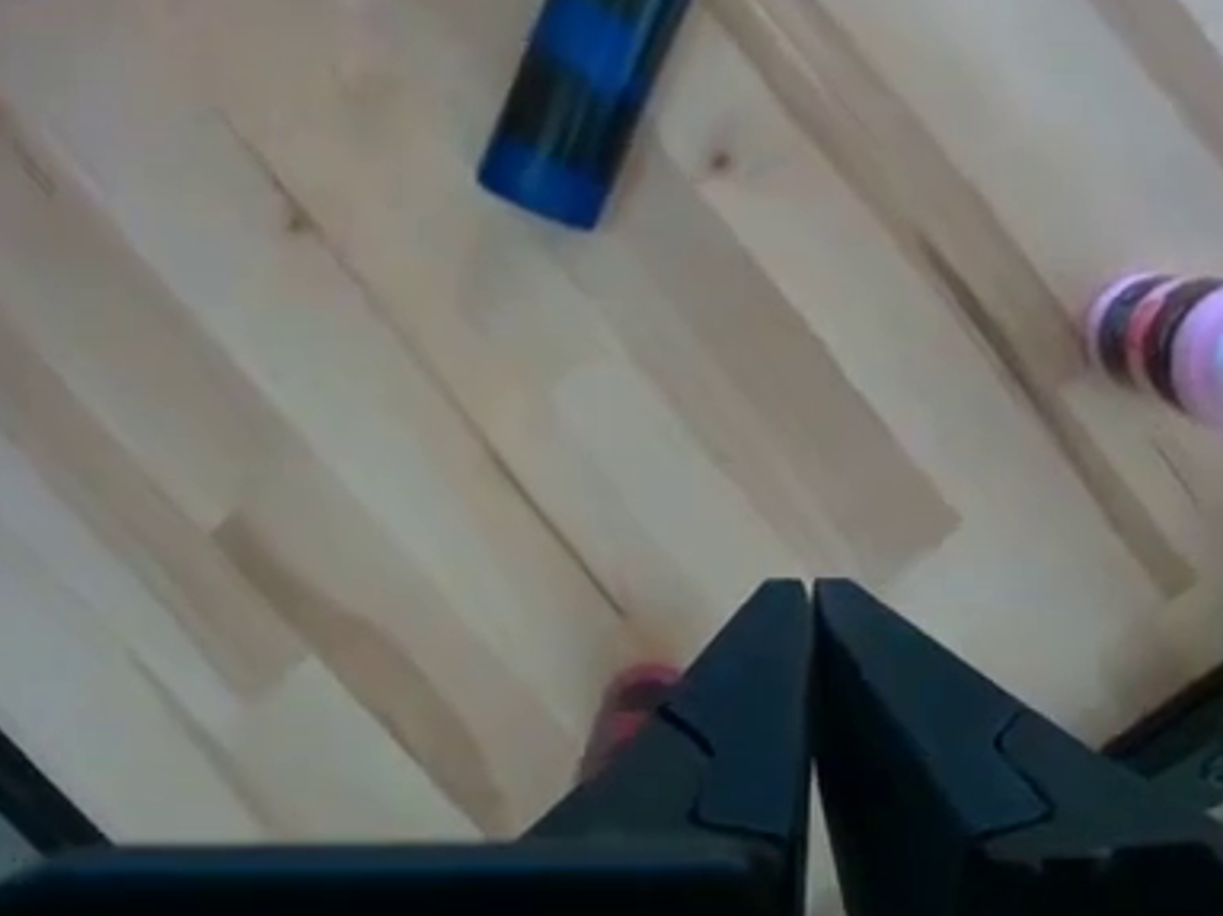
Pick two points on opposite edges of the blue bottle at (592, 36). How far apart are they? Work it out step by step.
Actual size ≈ 3.0 cm
Edge pixels: (542, 15), (660, 65)
Apparent size = √((660 - 542)² + (65 - 15)²) = 128 px
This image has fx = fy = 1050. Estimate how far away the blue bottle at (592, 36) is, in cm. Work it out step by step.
Distance = focal length · actual size / apparent size = 1050 · 3.0 / 128 = 24.6 cm
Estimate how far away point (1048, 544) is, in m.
0.30
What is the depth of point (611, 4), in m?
0.25
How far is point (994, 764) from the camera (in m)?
0.07
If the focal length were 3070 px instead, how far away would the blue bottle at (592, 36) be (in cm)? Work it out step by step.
Distance = focal length · actual size / apparent size = 3070 · 3.0 / 128 = 72.0 cm
